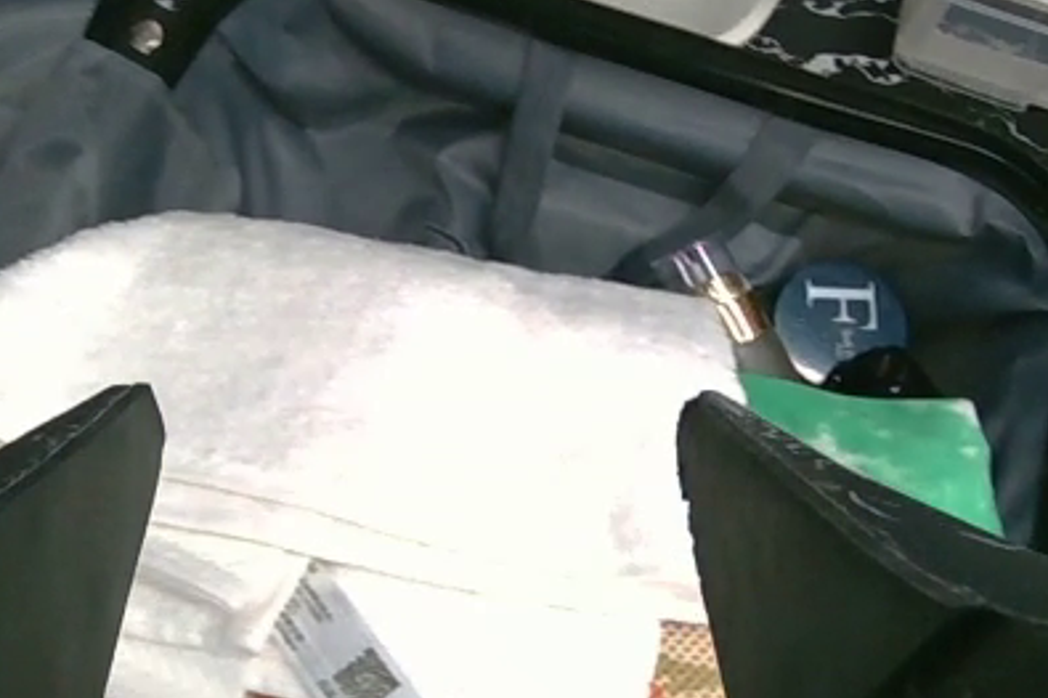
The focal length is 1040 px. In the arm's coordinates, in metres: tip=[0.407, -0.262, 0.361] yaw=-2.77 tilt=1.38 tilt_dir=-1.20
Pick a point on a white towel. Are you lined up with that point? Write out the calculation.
White towel: pixel (407, 412)
Where the gripper would land if lowered straight down: (429, 654)
Gap right in the image ≈ -0.008 m
Gap up in the image ≈ 0.081 m
Image right, in the arm's axes = (cos(yaw), sin(yaw)) = (cos(-2.77), sin(-2.77)) = (-0.932, -0.363)
Image up, in the arm's axes = (-sin(yaw), cos(yaw)) = (0.363, -0.932)
Move = gap right × image right + gap up × image up = -0.008 × (-0.932, -0.363) + 0.081 × (0.363, -0.932) = (0.037, -0.073) m
New position = tip + move = (0.407, -0.262) + (0.037, -0.073) = (0.444, -0.335) m
Distance to move = √(0.037² + (-0.073)²) = 0.082 m
Lined up (within 0.02 m)? 0.082 ≥ 0.02, so no
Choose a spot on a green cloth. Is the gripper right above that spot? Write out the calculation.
Green cloth: pixel (919, 447)
Where the gripper would land if lowered straight down: (429, 654)
Gap right in the image ≈ 0.188 m
Gap up in the image ≈ 0.085 m
Image right, in the arm's axes = (cos(yaw), sin(yaw)) = (cos(-2.77), sin(-2.77)) = (-0.932, -0.363)
Image up, in the arm's axes = (-sin(yaw), cos(yaw)) = (0.363, -0.932)
Move = gap right × image right + gap up × image up = 0.188 × (-0.932, -0.363) + 0.085 × (0.363, -0.932) = (-0.144, -0.147) m
New position = tip + move = (0.407, -0.262) + (-0.144, -0.147) = (0.263, -0.409) m
Distance to move = √((-0.144)² + (-0.147)²) = 0.206 m
Lined up (within 0.02 m)? 0.206 ≥ 0.02, so no
